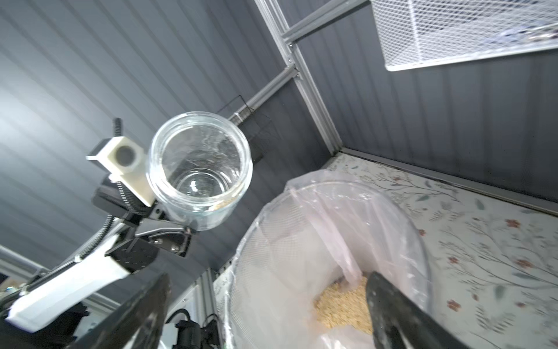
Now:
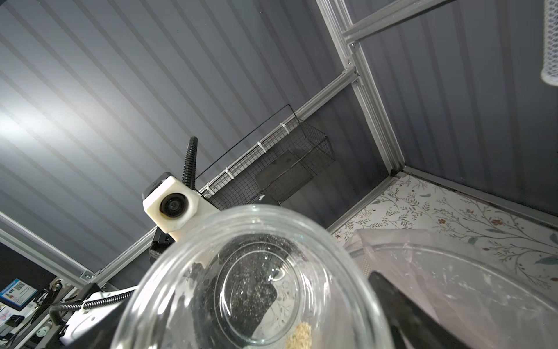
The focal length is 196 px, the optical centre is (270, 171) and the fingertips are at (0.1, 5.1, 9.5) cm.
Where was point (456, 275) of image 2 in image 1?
[337, 191]
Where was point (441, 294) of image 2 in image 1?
[332, 207]
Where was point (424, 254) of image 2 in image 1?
[322, 184]
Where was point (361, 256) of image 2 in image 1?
[288, 197]
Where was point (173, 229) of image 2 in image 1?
[127, 172]
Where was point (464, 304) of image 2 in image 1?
[344, 210]
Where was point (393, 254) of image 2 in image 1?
[306, 189]
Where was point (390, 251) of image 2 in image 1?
[304, 188]
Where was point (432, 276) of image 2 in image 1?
[326, 196]
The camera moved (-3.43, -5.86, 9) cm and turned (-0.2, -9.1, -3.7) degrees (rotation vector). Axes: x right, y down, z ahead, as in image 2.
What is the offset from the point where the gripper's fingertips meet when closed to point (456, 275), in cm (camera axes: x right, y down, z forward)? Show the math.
Same point in image 1: (337, 191)
Lens distortion: small
Without the rotation = (337, 191) rotated by (0.2, 9.1, 3.7) degrees = (372, 197)
Shift in x = 372 − 456 = -84 px
Pixels from centre = 372 − 270 = 102 px
Depth = (focal length × move right − pixels from centre × move ahead) / shift = (196 × (-3.43) − 102 × 9) / (-84) = (-672.28 − 918) / (-84) = -1590.28 / (-84) = 18.9 cm
Right of the camera ≈ 18.0 cm
Down from the camera ≈ 9.4 cm
Offset = (right, down, depth) − fingertips = (18.0, 9.4, 18.9) − (0.1, 5.1, 9.5) = (17.9, 4.3, 9.4) cm
If I closed now, would that point be between the fingertips? no
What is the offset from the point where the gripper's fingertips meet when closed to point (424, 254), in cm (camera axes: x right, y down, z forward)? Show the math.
Same point in image 1: (322, 184)
Lens distortion: small
Without the rotation = (322, 184) rotated by (0.2, 9.1, 3.7) degrees = (356, 189)
Shift in x = 356 − 424 = -68 px
Pixels from centre = 356 − 270 = 86 px
Depth = (focal length × move right − pixels from centre × move ahead) / shift = (196 × (-3.43) − 86 × 9) / (-68) = (-672.28 − 774) / (-68) = -1446.28 / (-68) = 21.3 cm
Right of the camera ≈ 16.9 cm
Down from the camera ≈ 8.5 cm
Offset = (right, down, depth) − fingertips = (16.9, 8.5, 21.3) − (0.1, 5.1, 9.5) = (16.8, 3.4, 11.8) cm
If I closed now, would that point be between the fingertips? no
